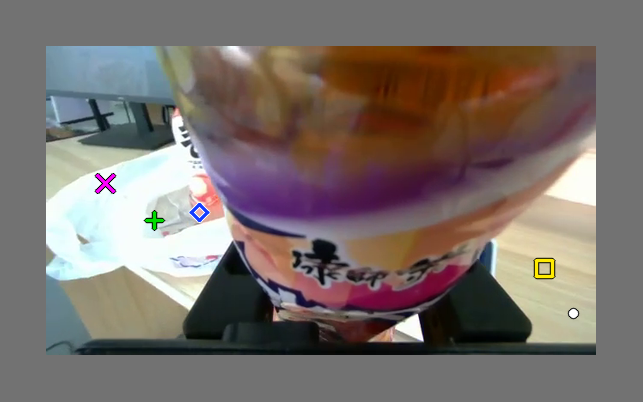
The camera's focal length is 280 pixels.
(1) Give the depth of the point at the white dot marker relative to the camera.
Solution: 29.5 cm
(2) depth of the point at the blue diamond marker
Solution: 40.7 cm
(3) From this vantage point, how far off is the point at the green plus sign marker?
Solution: 42.2 cm
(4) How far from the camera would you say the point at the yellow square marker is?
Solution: 35.5 cm
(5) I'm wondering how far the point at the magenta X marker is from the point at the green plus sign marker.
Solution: 8.4 cm
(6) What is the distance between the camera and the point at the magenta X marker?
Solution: 36.3 cm
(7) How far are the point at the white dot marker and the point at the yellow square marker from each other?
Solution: 7.0 cm
